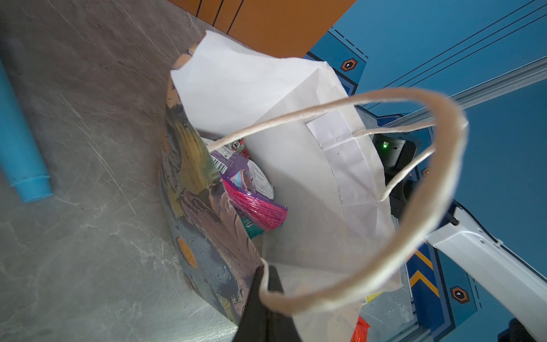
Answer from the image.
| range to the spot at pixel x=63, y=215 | 24.4cm |
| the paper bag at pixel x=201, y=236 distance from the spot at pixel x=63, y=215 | 22.8cm |
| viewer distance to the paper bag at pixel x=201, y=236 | 15.2cm |
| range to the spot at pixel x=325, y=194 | 23.9cm |
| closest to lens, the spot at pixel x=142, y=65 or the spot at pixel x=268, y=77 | the spot at pixel x=268, y=77 |
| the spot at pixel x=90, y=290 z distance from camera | 24.2cm |
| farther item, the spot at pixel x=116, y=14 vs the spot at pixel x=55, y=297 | the spot at pixel x=116, y=14 |
